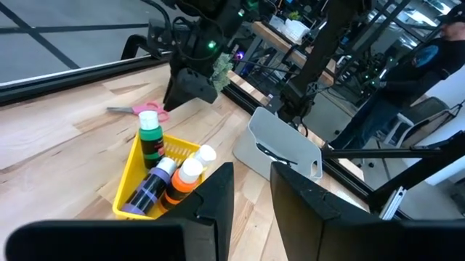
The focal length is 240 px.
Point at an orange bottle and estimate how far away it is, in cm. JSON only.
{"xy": [184, 178], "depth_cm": 30.6}
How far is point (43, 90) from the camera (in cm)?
38.3
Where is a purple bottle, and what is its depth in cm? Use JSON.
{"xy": [149, 191], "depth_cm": 31.6}
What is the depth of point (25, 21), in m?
1.807
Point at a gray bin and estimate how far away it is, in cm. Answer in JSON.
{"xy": [267, 131], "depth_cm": 61.9}
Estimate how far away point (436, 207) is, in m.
3.313
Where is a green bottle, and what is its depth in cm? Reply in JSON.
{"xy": [150, 131], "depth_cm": 34.5}
